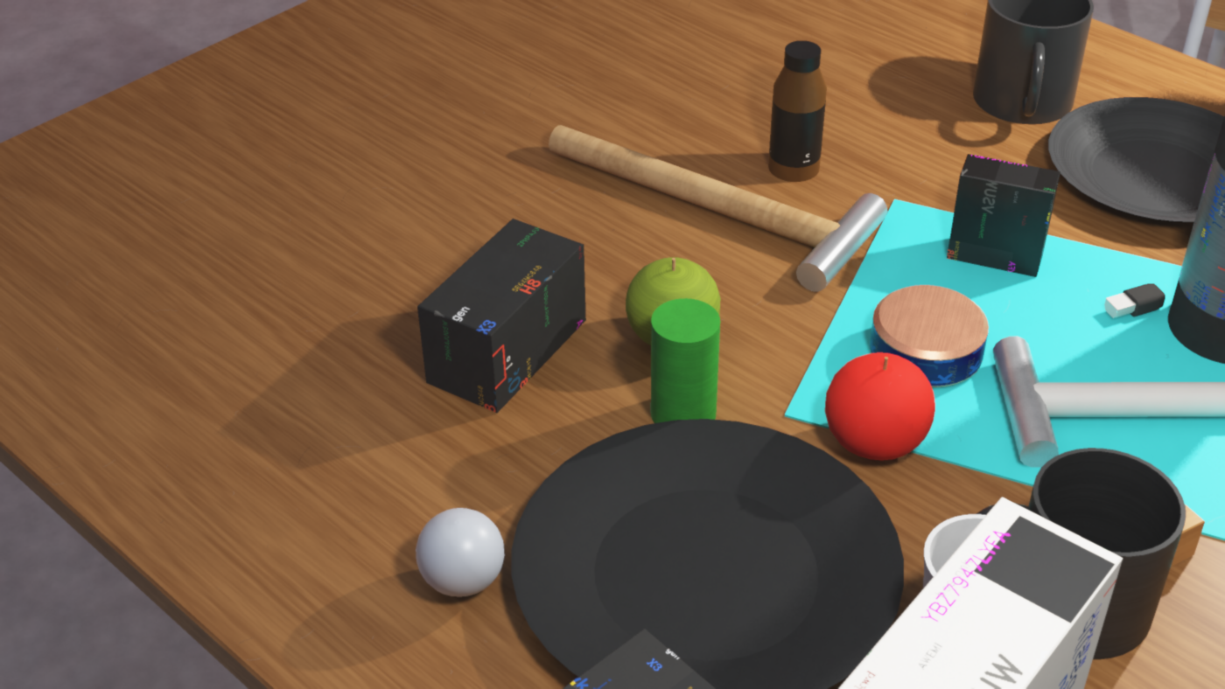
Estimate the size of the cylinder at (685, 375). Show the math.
True span ≈ 8.6 cm
Edges: (685, 298), (685, 419)
Span in the image = 419 − 298 = 121 px
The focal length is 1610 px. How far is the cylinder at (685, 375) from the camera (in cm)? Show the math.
Depth = focal length × true span ÷ span in the image = 1610 × 8.6 ÷ 121 = 114.4 cm
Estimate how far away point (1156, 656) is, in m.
1.00
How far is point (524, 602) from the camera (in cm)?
101.5
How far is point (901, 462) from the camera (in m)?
1.13
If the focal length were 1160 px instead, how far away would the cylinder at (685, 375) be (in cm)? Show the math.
Depth = focal length × true span ÷ span in the image = 1160 × 8.6 ÷ 121 = 82.4 cm
